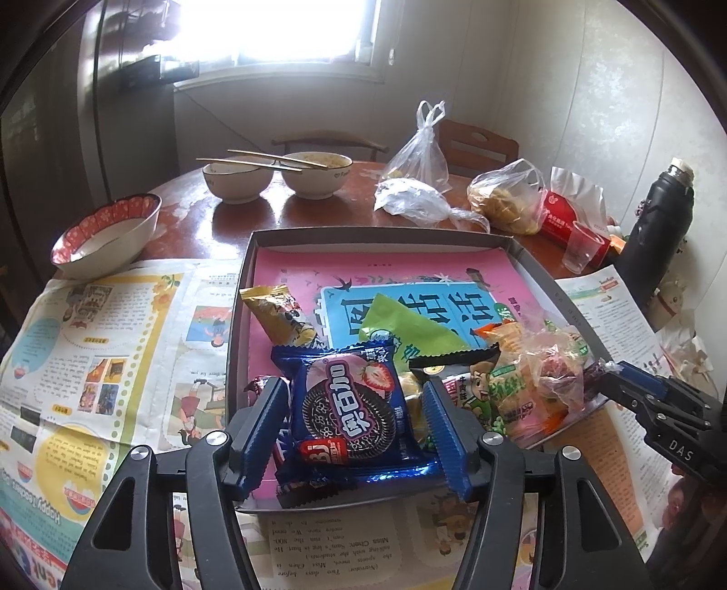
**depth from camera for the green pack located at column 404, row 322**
169 mm

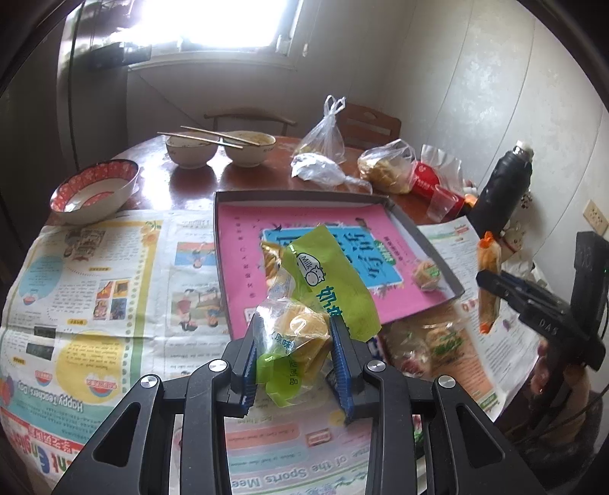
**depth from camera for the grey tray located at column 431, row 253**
326 mm

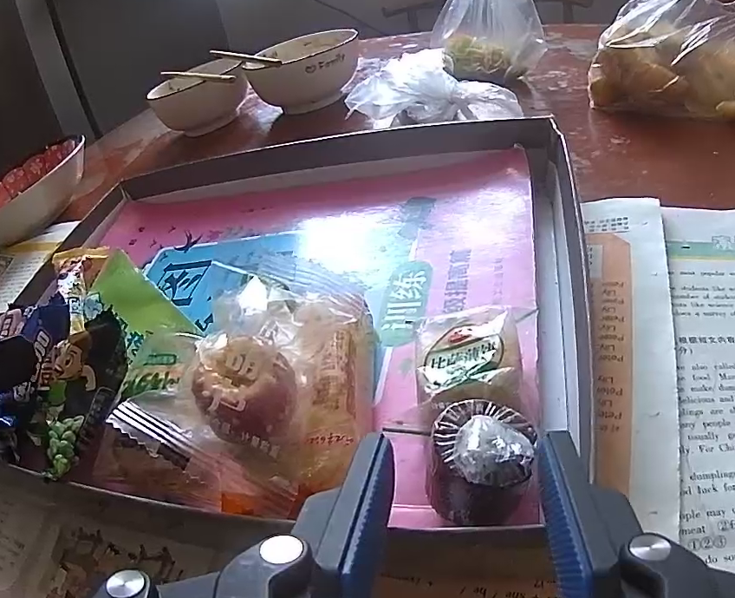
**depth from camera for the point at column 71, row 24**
803 mm

